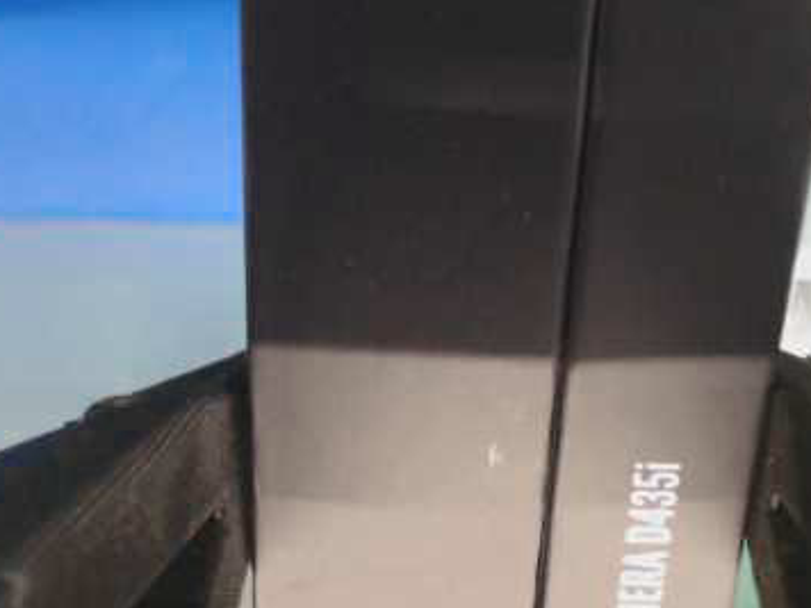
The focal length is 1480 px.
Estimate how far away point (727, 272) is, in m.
0.139
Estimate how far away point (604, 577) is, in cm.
15.6
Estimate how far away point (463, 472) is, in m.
0.149
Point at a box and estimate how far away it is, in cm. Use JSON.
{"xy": [538, 231], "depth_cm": 13.6}
